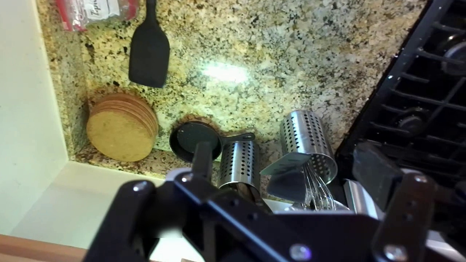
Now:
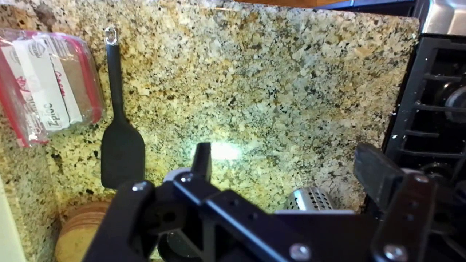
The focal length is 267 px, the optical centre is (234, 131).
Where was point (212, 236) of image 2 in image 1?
on the gripper
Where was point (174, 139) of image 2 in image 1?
[196, 47]
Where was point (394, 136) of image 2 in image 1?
[390, 76]
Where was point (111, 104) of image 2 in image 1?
[144, 4]
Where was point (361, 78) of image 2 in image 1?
[376, 17]
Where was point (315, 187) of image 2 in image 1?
[311, 111]
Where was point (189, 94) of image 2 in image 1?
[217, 6]
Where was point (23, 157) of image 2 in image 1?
[64, 40]
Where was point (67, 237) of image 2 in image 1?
[97, 117]
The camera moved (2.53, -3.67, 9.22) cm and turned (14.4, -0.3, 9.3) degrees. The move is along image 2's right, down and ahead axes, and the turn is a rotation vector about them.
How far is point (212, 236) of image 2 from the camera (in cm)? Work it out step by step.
Same point in image 1: it moves with the camera, so can't triangulate
Depth by eye ≈ 9.9 cm
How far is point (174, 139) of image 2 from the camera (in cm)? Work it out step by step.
Same point in image 1: (196, 47)
Lens distortion: small
Corrected for the turn = (196, 47) rotated by (-14.4, 0.3, -9.3) degrees = (192, 123)
Parallax in x = 192 - 174 = 18 px
Pixels from centre = 192 - 234 = -42 px
Depth = (focal length * move right - pixels from centre * move ahead) / parallax = (267 * 2.53 - (-42) * 9.22) / 18 = (675.51 - (-387.24)) / 18 = 1062.75 / 18 = 59.0 cm
